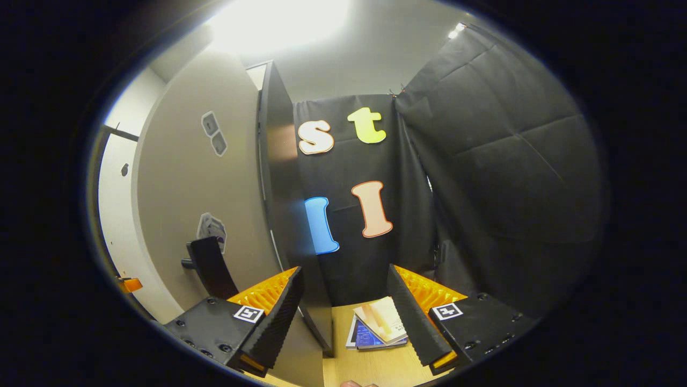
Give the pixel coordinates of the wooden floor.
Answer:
[375, 365]

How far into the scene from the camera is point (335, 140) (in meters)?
0.88

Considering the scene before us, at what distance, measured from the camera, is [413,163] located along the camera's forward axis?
0.91 metres

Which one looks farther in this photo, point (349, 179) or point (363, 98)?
point (363, 98)

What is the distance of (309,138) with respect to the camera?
0.83 meters

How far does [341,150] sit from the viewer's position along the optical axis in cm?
86.7

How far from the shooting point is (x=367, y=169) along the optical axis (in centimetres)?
87.0

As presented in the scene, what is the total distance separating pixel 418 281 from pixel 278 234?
24.4 centimetres

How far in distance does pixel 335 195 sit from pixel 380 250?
0.39 meters

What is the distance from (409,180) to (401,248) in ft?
1.41

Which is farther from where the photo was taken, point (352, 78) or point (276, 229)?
point (352, 78)

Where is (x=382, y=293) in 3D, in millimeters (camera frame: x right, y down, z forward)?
(215, 605, 793)

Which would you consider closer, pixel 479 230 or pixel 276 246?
pixel 276 246

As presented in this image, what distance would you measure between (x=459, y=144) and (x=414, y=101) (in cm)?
45.8

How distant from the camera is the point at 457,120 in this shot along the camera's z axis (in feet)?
1.67

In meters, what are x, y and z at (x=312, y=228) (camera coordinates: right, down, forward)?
(-0.136, 0.148, 0.713)

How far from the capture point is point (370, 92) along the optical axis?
994 mm

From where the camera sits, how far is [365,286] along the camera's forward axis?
781 mm
